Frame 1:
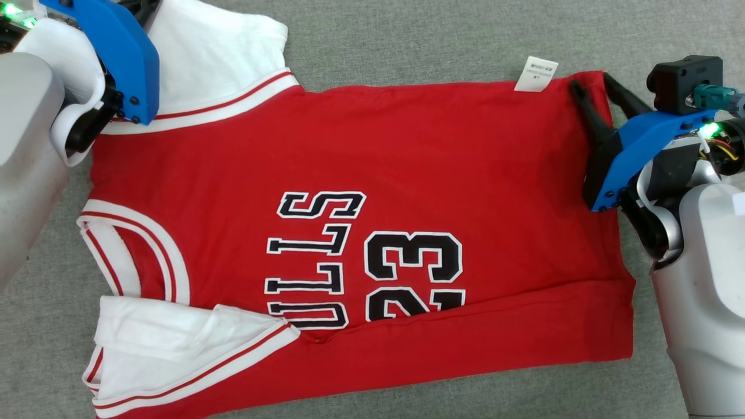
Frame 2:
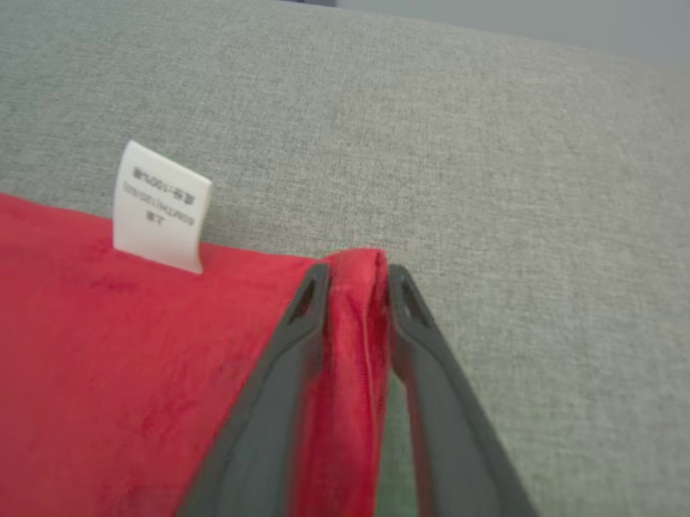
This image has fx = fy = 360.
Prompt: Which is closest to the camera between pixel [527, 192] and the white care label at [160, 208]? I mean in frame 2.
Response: Pretty sure it's the white care label at [160, 208].

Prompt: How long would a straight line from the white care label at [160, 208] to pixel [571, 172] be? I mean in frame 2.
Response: Just about 14.3 centimetres.

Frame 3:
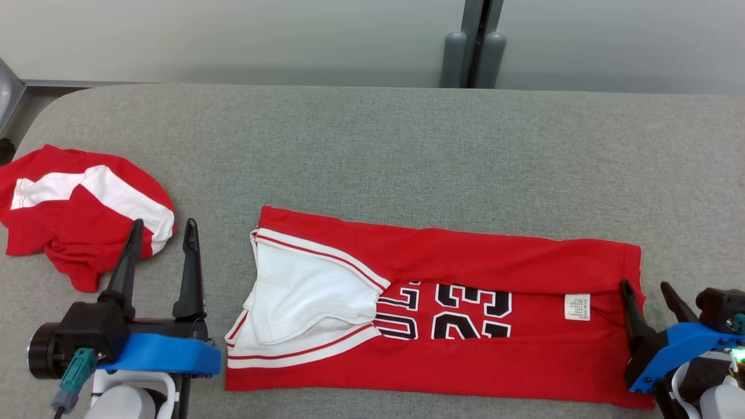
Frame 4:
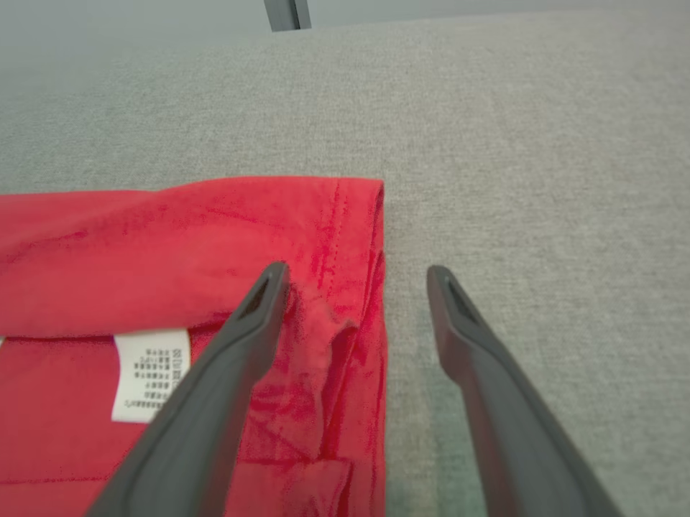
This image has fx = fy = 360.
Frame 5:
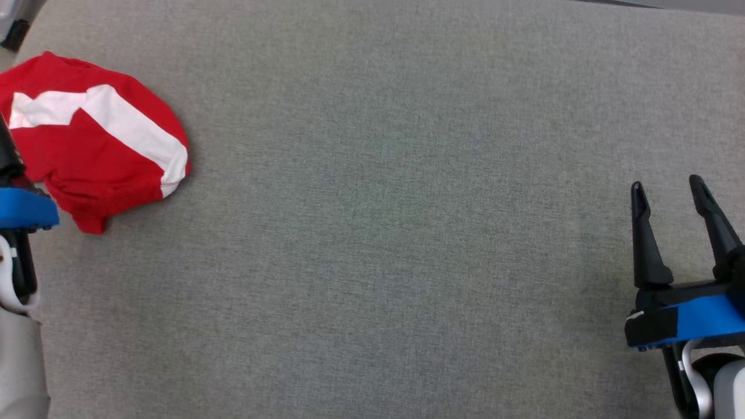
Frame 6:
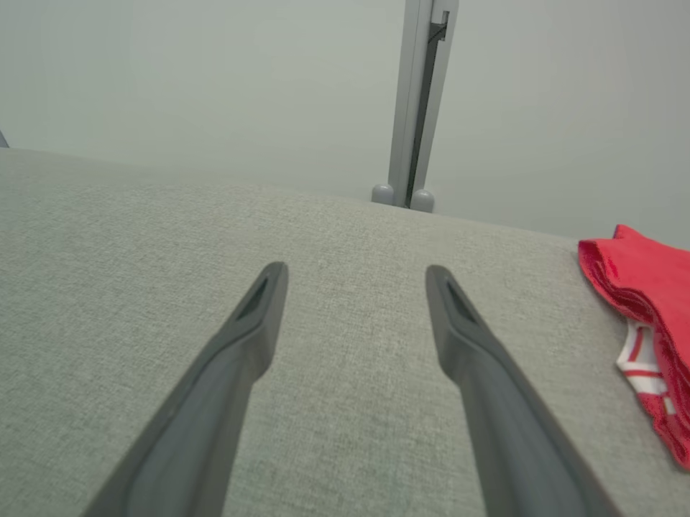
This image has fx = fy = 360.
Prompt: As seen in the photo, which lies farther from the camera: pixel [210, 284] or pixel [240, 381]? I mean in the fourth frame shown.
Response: The more distant is pixel [210, 284].

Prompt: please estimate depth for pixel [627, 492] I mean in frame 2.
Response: Pixel [627, 492] sits about 8.6 centimetres away.

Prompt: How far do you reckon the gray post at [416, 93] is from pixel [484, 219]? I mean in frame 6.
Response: Roughly 23.1 centimetres.

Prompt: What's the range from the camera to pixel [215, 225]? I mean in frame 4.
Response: 13.6 centimetres from the camera.

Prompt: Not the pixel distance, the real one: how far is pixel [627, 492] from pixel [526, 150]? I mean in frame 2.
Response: roughly 11.7 centimetres

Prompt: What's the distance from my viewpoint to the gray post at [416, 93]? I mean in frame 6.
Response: The gray post at [416, 93] sits about 50.0 centimetres away.

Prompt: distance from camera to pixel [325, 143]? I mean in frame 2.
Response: Close to 13.0 centimetres.

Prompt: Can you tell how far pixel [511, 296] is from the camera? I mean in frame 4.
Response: The camera is 11.9 centimetres from pixel [511, 296].

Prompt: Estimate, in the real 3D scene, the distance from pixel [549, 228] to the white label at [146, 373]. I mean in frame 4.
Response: Best guess: 15.3 centimetres.

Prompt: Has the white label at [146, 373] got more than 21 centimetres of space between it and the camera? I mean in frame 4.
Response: no

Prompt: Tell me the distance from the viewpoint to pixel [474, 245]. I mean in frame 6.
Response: About 27.3 centimetres.

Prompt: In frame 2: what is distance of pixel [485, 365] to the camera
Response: It's 9.7 centimetres away.

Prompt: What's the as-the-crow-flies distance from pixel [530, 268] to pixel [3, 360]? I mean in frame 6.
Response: The distance is about 31.8 centimetres.

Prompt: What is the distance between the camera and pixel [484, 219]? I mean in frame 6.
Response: Looks like 57.6 centimetres.

